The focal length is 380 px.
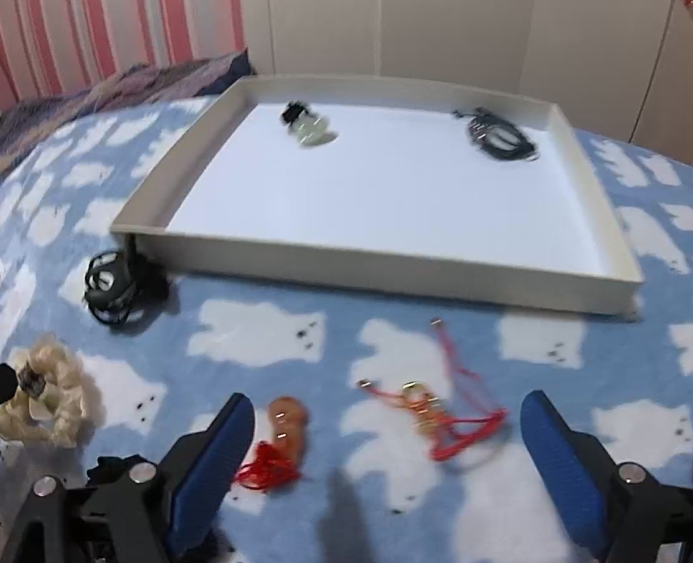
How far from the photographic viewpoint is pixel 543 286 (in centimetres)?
18.7

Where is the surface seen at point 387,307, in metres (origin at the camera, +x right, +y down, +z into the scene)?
(0.023, 0.014, 0.211)

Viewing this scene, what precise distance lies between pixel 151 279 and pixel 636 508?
24.4 cm

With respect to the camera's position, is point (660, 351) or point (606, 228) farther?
point (606, 228)

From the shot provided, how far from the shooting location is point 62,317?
211 millimetres

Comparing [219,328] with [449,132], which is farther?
[449,132]

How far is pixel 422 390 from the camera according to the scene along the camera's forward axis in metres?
0.177

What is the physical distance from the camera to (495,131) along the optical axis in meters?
0.328

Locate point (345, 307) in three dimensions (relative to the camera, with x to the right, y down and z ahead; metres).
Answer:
(0.000, 0.014, 0.212)

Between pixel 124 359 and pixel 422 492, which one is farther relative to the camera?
pixel 124 359

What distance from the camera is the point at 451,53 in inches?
35.02

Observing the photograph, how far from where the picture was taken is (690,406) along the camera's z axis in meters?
0.151

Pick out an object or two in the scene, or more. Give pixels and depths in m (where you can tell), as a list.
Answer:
- dark bracelet (500, 134)
- red tassel (288, 431): 0.162 m
- cream scrunchie (50, 400)
- white tray (385, 260): 0.193 m
- pale pendant (311, 130): 0.315 m

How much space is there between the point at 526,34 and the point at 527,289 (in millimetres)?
977

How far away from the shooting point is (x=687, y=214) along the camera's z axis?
257mm

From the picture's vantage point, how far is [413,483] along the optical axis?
0.149 meters

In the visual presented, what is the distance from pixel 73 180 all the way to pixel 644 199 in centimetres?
56.7

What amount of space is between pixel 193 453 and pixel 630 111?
128.8cm
